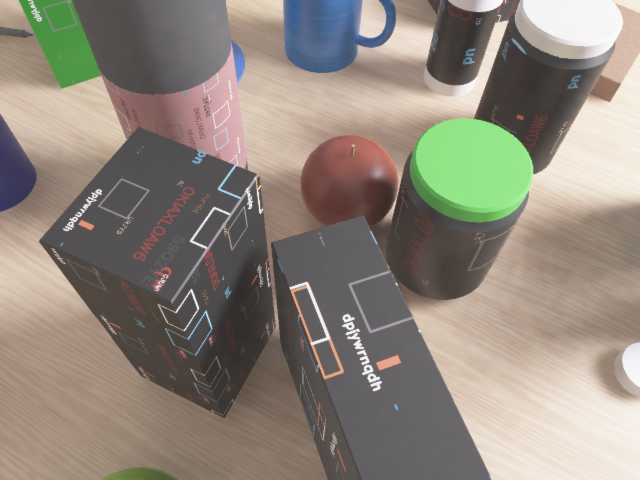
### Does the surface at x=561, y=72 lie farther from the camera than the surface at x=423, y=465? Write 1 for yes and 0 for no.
1

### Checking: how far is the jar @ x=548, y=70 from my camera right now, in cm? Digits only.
41.4

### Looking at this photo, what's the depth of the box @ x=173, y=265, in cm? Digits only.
25.1

